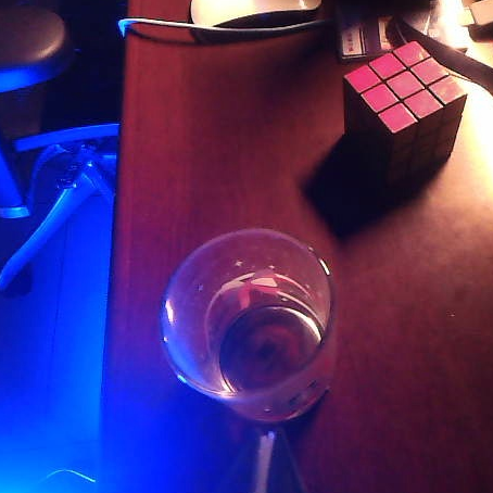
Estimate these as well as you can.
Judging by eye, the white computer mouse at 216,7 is 0.426 m from the camera.
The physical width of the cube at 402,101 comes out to 0.069 m.
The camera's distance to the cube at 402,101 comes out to 0.310 m.
